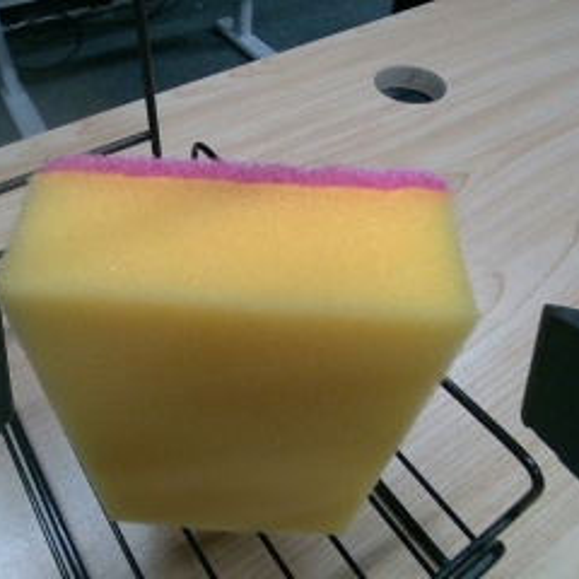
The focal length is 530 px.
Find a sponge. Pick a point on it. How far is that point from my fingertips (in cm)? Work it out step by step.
Where the fingertips would meet: pixel (257, 324), depth ~ 11.4 cm
Sponge: pixel (240, 305), depth ~ 7.4 cm
Ahead = object depth - fingertip depth = 7.4 - 11.4 = -4.0 cm
Right of the fingertips ~ -0.6 cm
Down from the fingertips ~ -0.5 cm
Straight-line distance = sqrt(ahead**2 + right**2 + down**2) = sqrt((-4.0)**2 + (-0.6)**2 + (-0.5)**2) = 4.1 cm
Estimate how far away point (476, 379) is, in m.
0.22
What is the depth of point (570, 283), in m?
0.26
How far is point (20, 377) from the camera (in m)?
0.23
